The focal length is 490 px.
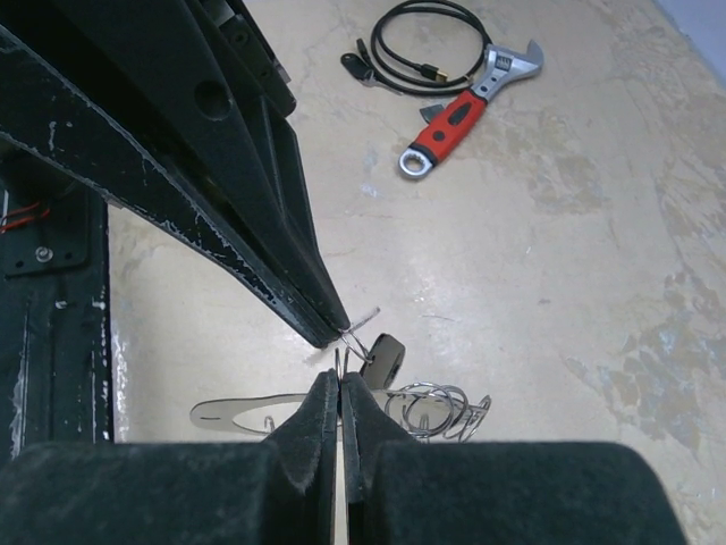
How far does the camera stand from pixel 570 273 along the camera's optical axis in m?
0.458

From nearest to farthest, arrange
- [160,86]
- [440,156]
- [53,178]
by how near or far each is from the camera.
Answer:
1. [160,86]
2. [53,178]
3. [440,156]

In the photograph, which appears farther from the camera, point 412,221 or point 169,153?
point 412,221

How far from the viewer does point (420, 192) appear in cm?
49.0

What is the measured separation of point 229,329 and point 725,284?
1.489 feet

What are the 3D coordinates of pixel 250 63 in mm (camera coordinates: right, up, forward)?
(-35, 64, 150)

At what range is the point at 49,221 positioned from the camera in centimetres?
43.3

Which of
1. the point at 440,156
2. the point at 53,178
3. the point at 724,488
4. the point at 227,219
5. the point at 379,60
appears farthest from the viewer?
the point at 379,60

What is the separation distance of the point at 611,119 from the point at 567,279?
225 mm

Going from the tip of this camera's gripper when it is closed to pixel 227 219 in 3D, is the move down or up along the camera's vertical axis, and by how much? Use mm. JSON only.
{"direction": "up", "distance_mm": 42}

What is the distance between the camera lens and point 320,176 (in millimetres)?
491

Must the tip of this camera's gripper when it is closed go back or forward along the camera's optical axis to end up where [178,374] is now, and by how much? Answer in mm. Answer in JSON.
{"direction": "forward", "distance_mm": 240}

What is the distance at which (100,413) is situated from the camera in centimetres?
36.7

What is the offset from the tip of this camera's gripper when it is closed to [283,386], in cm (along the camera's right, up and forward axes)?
(-5.7, -6.3, 24.2)

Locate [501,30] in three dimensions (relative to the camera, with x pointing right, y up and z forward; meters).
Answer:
(0.173, 0.302, 0.621)

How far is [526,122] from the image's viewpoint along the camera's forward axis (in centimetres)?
54.7

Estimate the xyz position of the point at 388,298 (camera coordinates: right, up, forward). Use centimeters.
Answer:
(2.2, -2.2, 43.3)

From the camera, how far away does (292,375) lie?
1.292 feet

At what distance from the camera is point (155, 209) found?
0.124 meters

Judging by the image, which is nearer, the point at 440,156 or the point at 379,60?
the point at 440,156

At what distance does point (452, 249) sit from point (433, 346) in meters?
0.099

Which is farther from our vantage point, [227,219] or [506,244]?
[506,244]

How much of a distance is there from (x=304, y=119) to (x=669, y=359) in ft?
1.360

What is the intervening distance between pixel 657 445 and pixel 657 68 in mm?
459

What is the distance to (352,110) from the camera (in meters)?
0.538

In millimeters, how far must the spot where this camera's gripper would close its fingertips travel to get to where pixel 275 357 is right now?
265

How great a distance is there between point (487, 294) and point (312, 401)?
35.0 cm
